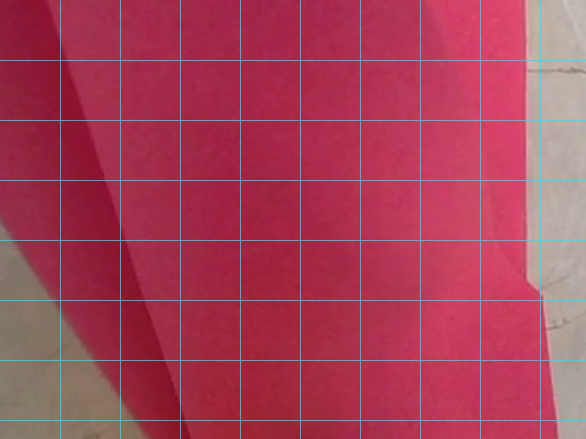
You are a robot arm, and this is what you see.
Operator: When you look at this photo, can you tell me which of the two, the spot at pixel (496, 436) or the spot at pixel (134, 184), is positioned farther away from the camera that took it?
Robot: The spot at pixel (496, 436)
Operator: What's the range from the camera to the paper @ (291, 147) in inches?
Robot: 3.2 inches
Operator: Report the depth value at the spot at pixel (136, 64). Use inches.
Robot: 2.8 inches
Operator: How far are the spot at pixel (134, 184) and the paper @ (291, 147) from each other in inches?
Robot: 0.7 inches
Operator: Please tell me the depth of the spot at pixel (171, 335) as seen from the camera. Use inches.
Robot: 3.1 inches
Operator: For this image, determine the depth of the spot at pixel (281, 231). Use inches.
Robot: 3.2 inches
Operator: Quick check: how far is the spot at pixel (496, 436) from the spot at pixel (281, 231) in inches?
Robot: 1.9 inches
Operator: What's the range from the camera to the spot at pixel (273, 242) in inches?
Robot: 3.2 inches
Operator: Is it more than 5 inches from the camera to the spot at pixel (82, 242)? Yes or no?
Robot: No
